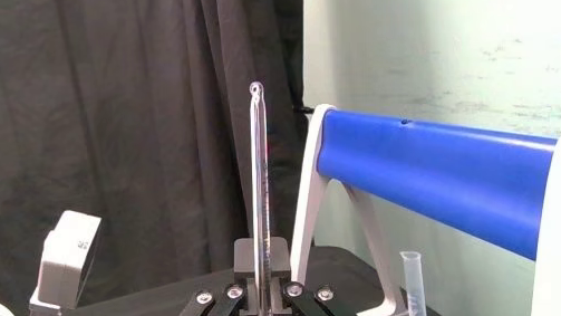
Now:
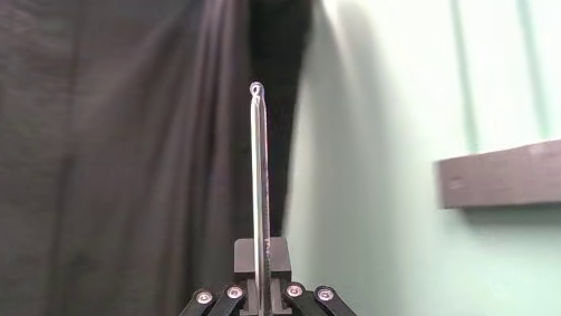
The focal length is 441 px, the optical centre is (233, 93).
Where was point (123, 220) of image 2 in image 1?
[133, 38]
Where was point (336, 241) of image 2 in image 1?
[357, 15]
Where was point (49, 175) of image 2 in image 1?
[45, 8]
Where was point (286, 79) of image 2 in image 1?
out of view
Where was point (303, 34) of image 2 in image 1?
out of view
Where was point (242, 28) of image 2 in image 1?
out of view
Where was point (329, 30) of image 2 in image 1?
out of view
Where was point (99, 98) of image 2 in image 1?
out of view
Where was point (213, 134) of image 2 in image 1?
out of view
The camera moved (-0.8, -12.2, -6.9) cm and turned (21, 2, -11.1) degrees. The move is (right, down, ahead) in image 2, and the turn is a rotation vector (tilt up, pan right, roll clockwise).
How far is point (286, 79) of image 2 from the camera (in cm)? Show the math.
Match in image 1: out of view, so can't triangulate
Depth ≈ 136.9 cm
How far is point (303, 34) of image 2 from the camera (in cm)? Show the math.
Match in image 1: out of view, so can't triangulate
Depth ≈ 143.3 cm
